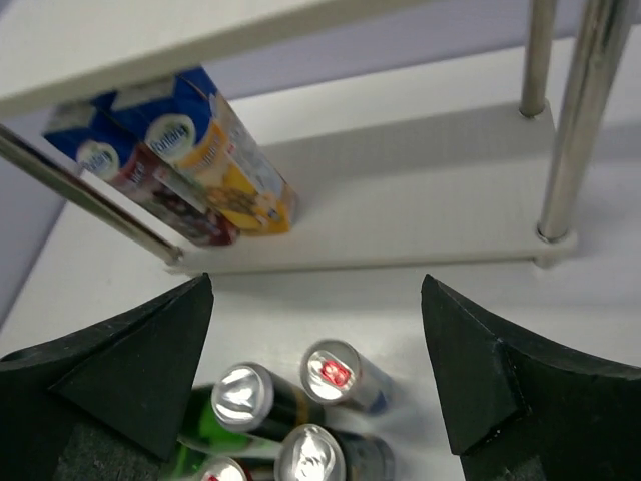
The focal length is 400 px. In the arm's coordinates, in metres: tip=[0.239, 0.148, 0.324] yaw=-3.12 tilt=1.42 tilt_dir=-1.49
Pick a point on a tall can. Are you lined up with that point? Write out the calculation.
Tall can: at (314, 453)
Where the gripper would land if lowered straight down: (438, 403)
Error right in the picture ~ -0.072 m
Error up in the picture ~ -0.049 m
Picture right, in the arm's axes = (cos(yaw), sin(yaw)) = (cos(-3.12), sin(-3.12)) = (-1.000, -0.022)
Picture up, in the arm's axes = (-sin(yaw), cos(yaw)) = (0.022, -1.000)
Move = error right * picture right + error up * picture up = -0.072 * (-1.000, -0.022) + (-0.049) * (0.022, -1.000) = (0.071, 0.051) m
Goal = tip + move = (0.239, 0.148) + (0.071, 0.051) = (0.310, 0.199) m
Length of the move = sqrt(0.071**2 + 0.051**2) = 0.087 m
Lined up (within 0.02 m)? 0.087 >= 0.02, so no
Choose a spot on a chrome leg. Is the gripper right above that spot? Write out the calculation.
Chrome leg: at (16, 150)
Where the gripper would land if lowered straight down: (438, 403)
Error right in the picture ~ -0.303 m
Error up in the picture ~ 0.187 m
Picture right, in the arm's axes = (cos(yaw), sin(yaw)) = (cos(-3.12), sin(-3.12)) = (-1.000, -0.022)
Picture up, in the arm's axes = (-sin(yaw), cos(yaw)) = (0.022, -1.000)
Move = error right * picture right + error up * picture up = -0.303 * (-1.000, -0.022) + 0.187 * (0.022, -1.000) = (0.307, -0.180) m
Goal = tip + move = (0.239, 0.148) + (0.307, -0.180) = (0.546, -0.032) m
Length of the move = sqrt(0.307**2 + (-0.180)**2) = 0.356 m
Lined up (within 0.02 m)? 0.356 >= 0.02, so no
